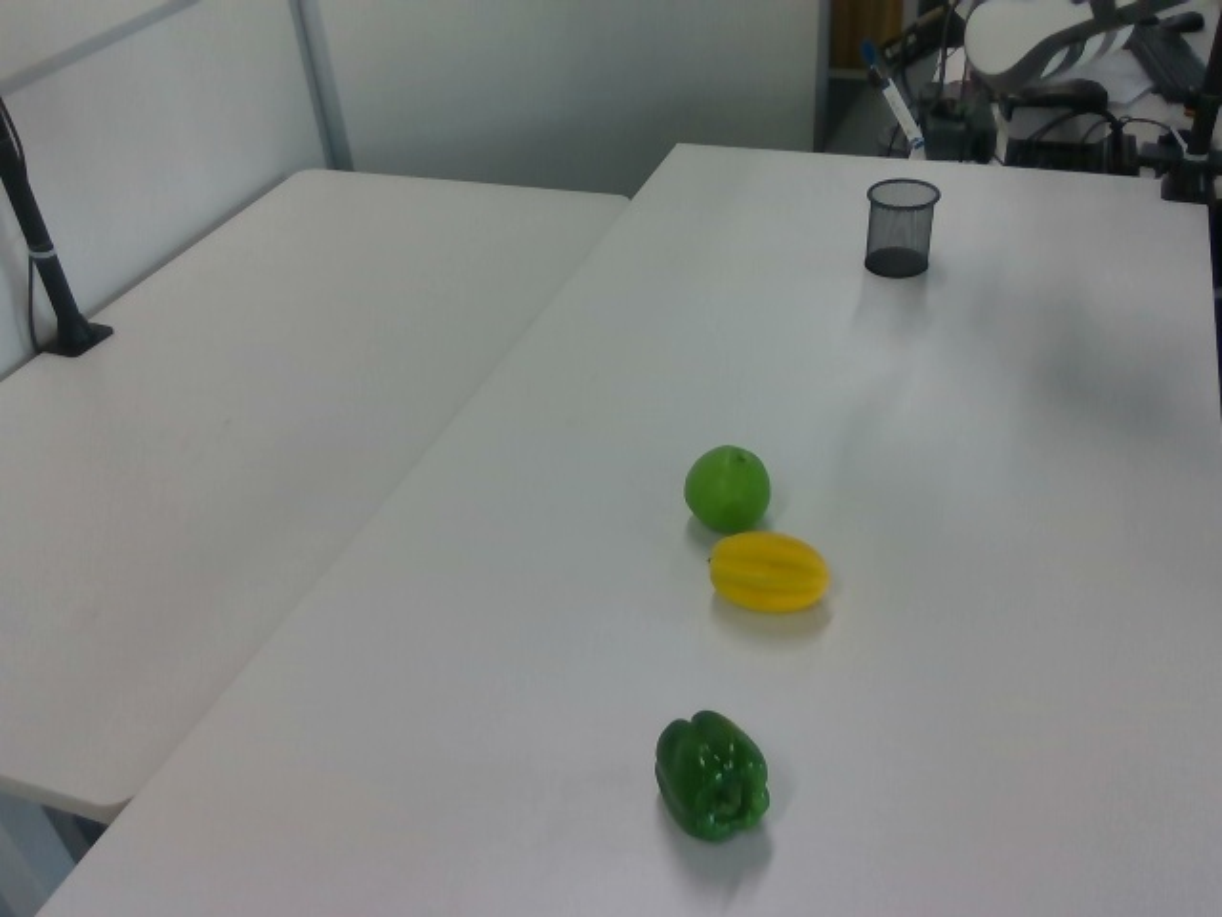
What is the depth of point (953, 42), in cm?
127.4
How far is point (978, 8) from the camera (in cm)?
109.9
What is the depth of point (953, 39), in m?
1.268
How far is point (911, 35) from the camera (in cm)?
129.6
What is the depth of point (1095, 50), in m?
1.123
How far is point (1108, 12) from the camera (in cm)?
100.8
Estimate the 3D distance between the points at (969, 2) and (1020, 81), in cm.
15.6
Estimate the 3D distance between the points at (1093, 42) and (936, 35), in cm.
20.3
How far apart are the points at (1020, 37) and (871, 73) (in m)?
0.334
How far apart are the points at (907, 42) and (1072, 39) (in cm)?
28.3
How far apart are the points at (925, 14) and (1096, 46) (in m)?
0.213
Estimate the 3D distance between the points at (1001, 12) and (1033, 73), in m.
0.065
